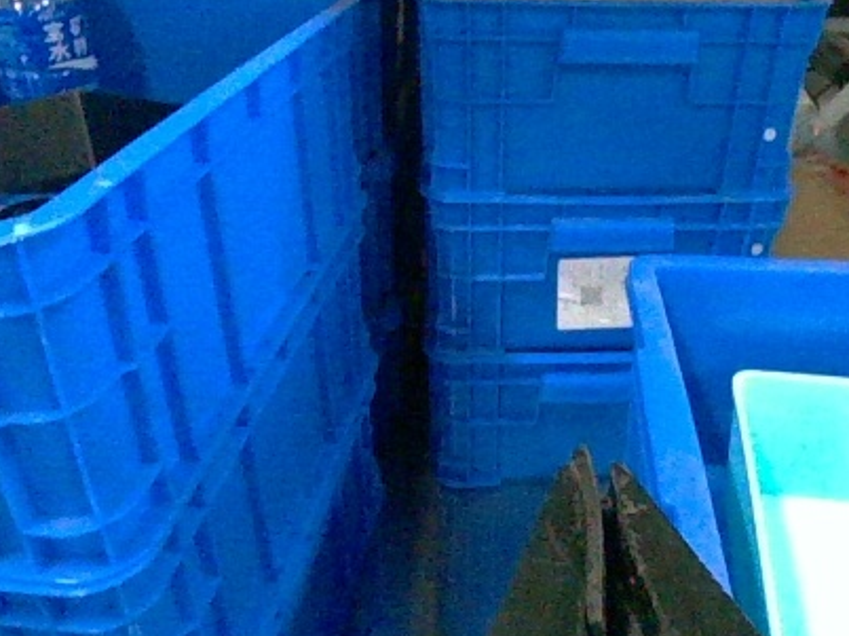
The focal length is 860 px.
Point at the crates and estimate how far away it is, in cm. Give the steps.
Position in the image: (602, 98)
Opposite edges: (424, 65), (801, 83)
Size in pixels = √((801 - 424)² + (83 - 65)²) = 377 px
Real size ≈ 29.6 cm
Distance = focal length × real size / size in pixels = 860 × 29.6 / 377 = 67.5 cm
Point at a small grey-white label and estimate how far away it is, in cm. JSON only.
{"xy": [596, 290], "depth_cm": 75.1}
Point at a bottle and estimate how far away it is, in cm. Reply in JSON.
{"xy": [39, 15], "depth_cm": 57.2}
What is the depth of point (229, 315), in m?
0.440
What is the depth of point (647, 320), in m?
0.502
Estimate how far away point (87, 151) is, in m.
0.473
